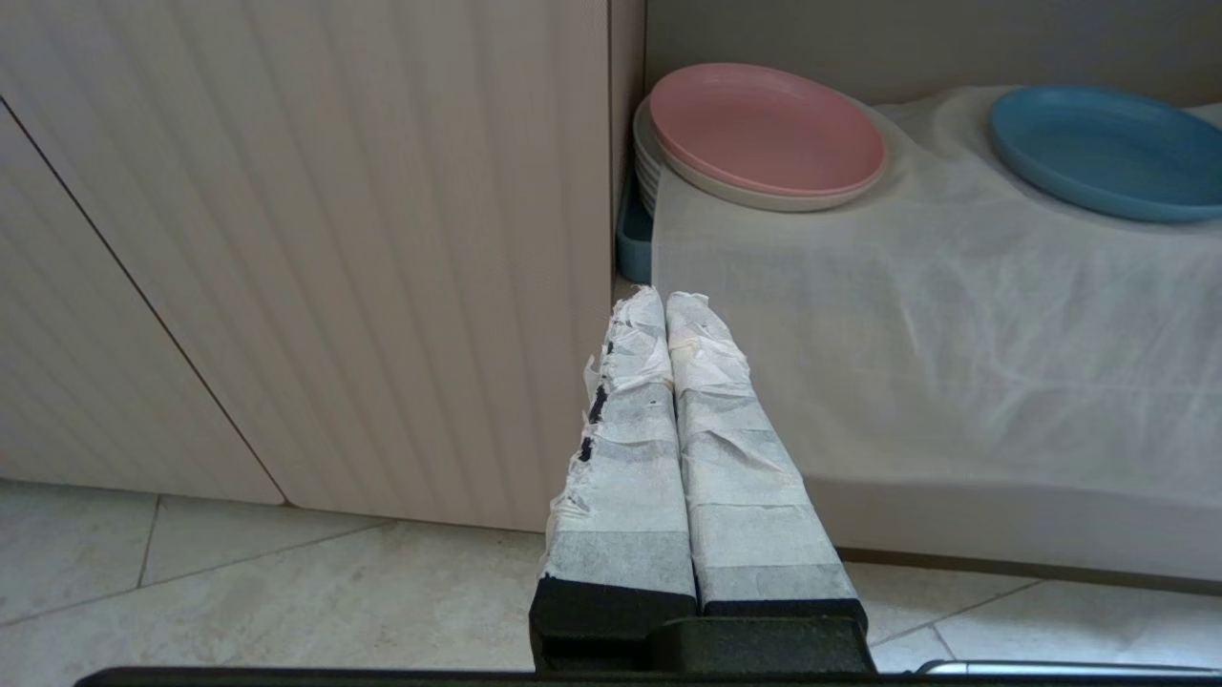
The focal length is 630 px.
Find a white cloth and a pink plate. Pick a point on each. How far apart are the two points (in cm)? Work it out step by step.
White cloth: pixel (978, 322), depth: about 48.7 cm
Pink plate: pixel (761, 127), depth: about 56.7 cm
Difference in the image plane: about 23.5 cm
Depth difference = 56.7 - 48.7 = 8.0 cm
Straight-line distance = sqrt(difference in the image plane^2 + depth difference^2) = sqrt(23.5^2 + 8.0^2) = 24.8 cm
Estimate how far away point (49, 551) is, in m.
0.813
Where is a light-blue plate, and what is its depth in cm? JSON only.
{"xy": [1109, 149], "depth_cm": 55.6}
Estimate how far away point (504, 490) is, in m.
0.708
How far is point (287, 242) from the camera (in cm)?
48.1
